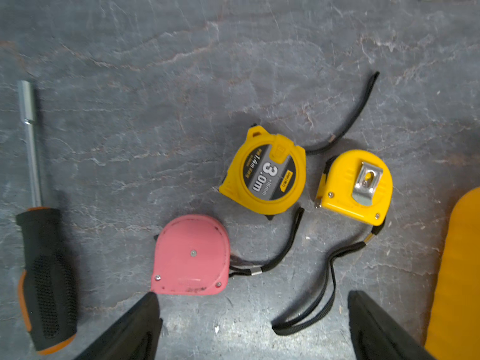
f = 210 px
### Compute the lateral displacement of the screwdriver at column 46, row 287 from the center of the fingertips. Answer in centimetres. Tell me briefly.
From here, 14.3 cm left.

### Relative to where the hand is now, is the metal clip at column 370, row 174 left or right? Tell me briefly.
The answer is right.

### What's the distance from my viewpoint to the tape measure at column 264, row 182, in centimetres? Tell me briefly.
Approximately 16.1 cm.

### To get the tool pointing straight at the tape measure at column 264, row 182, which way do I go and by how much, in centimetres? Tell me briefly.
You'd go 1.0 cm right and 1.8 cm up.

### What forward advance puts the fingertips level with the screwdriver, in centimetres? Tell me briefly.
4.0 cm in the pointing direction.

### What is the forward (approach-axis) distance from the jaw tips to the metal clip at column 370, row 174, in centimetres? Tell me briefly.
About 9.8 cm along the axis.

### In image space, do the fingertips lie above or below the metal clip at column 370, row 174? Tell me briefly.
In the picture, the fingertips are below the metal clip at column 370, row 174.

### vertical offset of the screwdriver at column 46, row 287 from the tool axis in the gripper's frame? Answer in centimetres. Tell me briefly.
Move the gripper 3.8 cm down.

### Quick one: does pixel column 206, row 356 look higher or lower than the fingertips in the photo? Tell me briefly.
In the photo, pixel column 206, row 356 appears lower than the fingertips.

